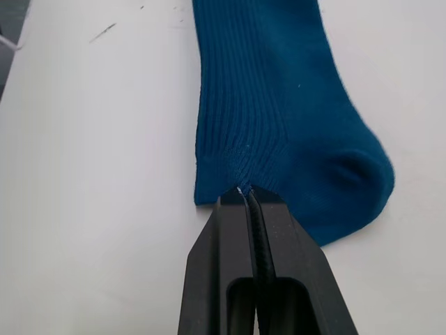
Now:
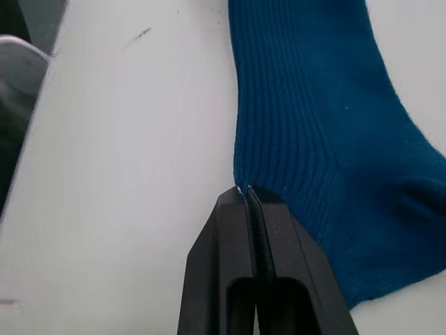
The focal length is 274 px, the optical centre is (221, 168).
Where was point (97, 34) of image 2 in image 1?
[63, 28]
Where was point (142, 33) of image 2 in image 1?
[107, 29]
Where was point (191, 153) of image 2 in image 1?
[149, 143]
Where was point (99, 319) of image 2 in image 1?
[60, 291]
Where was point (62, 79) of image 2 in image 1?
[27, 71]
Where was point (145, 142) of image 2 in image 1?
[107, 132]
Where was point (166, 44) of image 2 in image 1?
[130, 40]
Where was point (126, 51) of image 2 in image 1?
[91, 46]
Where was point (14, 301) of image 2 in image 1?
out of view
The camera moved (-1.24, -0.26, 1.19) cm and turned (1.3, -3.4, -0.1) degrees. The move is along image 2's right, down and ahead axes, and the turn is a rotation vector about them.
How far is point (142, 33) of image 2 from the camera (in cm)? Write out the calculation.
Same point in image 1: (107, 29)
Lens distortion: small
With the camera's turn undone = (107, 29) rotated by (-1.3, 3.4, 0.1) degrees = (127, 40)
Disparity in x = 127 - 142 = -15 px
Pixels from centre = 127 - 221 = -94 px
Depth = (focal length * move right - pixels from centre * move ahead) / disparity = (274 * (-1.24) - (-94) * 1.19) / (-15) = (-339.76 - (-111.86)) / (-15) = -227.9 / (-15) = 15.2 cm
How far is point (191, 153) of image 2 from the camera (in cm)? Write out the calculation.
Same point in image 1: (149, 143)
Lens distortion: small
With the camera's turn undone = (149, 143) rotated by (-1.3, 3.4, 0.1) degrees = (166, 149)
Disparity in x = 166 - 191 = -25 px
Pixels from centre = 166 - 221 = -55 px
Depth = (focal length * move right - pixels from centre * move ahead) / disparity = (274 * (-1.24) - (-55) * 1.19) / (-25) = (-339.76 - (-65.45)) / (-25) = -274.31 / (-25) = 11.0 cm
